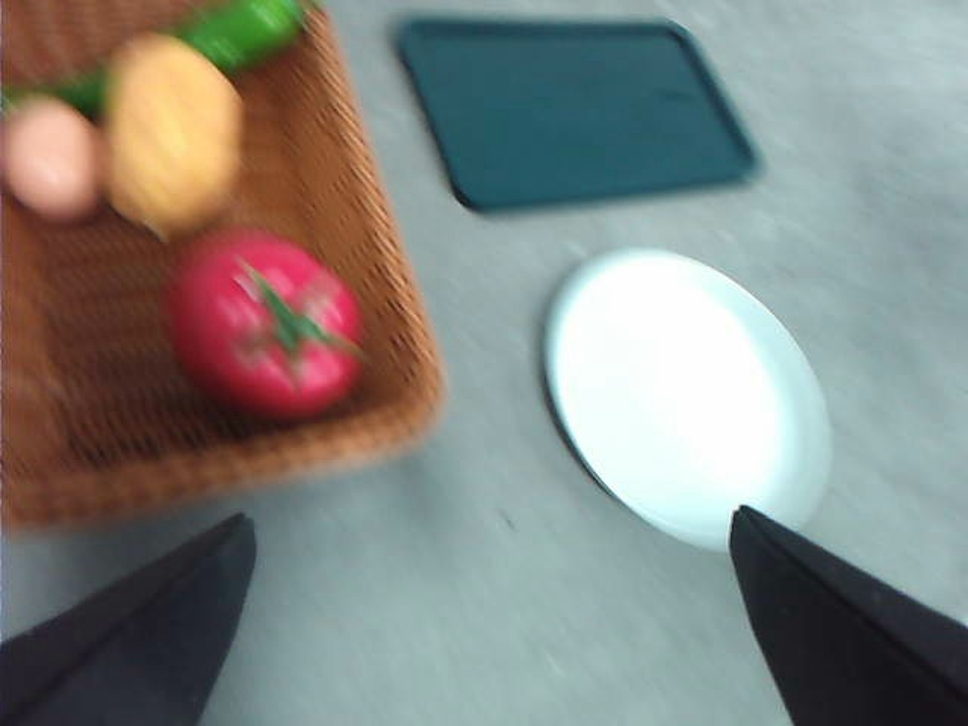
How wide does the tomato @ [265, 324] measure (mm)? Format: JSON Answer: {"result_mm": 78}
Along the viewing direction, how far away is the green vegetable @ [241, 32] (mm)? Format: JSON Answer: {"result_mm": 372}
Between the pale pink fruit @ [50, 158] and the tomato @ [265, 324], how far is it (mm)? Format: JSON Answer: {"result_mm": 141}
